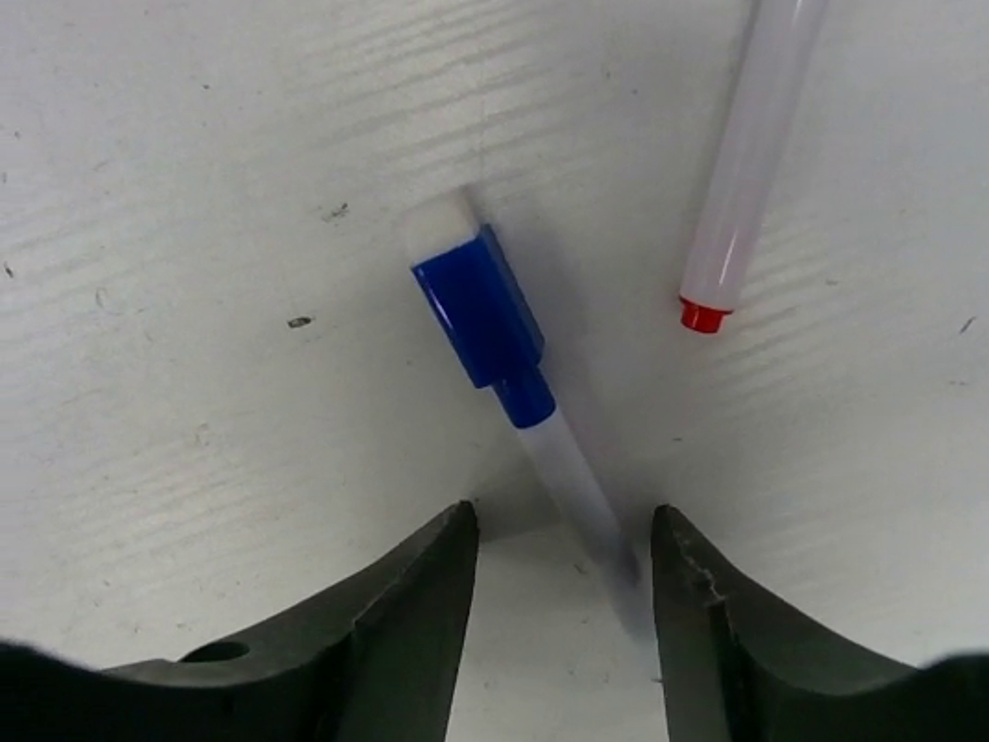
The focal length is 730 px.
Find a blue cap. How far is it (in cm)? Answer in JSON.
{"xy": [470, 284], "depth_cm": 11.9}
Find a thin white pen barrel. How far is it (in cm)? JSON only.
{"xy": [790, 13], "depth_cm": 10.6}
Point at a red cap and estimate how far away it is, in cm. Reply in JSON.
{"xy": [699, 319], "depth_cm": 12.3}
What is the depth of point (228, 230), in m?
0.124
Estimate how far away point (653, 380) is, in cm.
13.5
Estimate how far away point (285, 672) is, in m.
0.065
